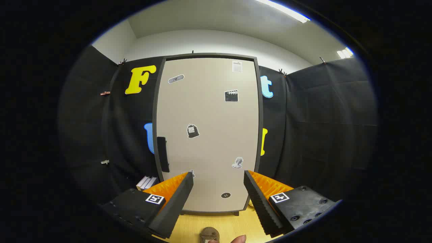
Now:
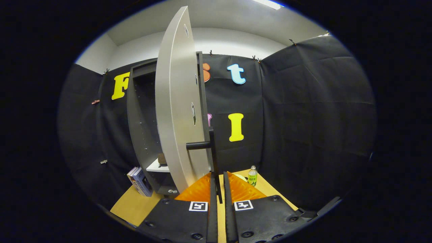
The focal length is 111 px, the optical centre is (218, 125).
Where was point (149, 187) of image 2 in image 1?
hidden
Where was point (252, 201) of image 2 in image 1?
on the gripper
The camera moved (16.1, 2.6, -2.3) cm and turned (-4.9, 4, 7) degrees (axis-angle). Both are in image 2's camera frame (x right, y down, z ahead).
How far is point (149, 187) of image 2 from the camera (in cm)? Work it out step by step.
Same point in image 1: hidden, so can't triangulate
Depth by eye: about 55.4 cm
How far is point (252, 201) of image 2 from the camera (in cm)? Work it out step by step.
Same point in image 1: it moves with the camera, so can't triangulate
Depth by eye: about 5.9 cm
